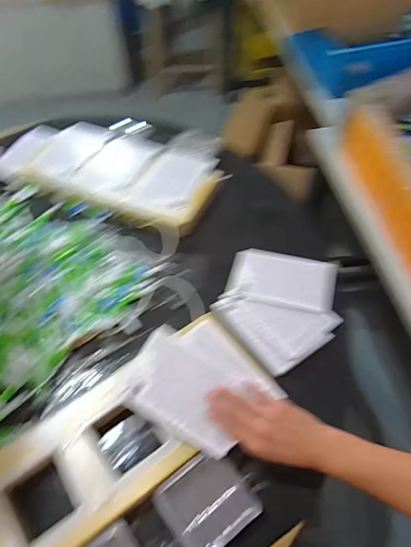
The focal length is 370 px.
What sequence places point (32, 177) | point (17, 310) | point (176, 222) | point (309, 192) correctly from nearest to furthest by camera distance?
point (17, 310), point (176, 222), point (32, 177), point (309, 192)

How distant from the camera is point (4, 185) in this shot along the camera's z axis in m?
0.866

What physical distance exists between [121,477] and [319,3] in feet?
3.855

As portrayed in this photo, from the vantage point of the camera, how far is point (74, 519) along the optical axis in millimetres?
459

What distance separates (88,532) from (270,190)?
2.375 ft

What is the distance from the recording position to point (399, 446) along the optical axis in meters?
1.295

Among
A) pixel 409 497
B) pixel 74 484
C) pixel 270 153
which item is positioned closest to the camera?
pixel 409 497

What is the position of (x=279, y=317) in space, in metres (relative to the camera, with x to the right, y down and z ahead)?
(0.128, 0.079, 0.650)

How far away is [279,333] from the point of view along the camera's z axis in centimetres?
63.0

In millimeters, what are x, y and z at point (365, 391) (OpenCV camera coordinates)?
(611, 457, 1421)

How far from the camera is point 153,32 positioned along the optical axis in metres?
2.283

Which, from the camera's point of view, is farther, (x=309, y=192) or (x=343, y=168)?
(x=309, y=192)

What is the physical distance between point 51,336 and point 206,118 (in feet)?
7.087

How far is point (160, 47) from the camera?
2.367m

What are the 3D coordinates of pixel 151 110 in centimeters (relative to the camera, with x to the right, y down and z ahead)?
(-38.0, -111.9, 262.1)

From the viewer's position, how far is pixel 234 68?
7.919 feet

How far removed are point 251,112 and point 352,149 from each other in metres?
0.973

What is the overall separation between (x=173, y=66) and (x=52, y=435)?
241.5cm

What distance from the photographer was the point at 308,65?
117.9 centimetres

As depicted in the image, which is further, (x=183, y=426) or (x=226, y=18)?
(x=226, y=18)

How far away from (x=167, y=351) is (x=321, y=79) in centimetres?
97.3

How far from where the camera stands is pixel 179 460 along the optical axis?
1.627 feet

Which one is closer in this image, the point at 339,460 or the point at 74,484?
the point at 339,460
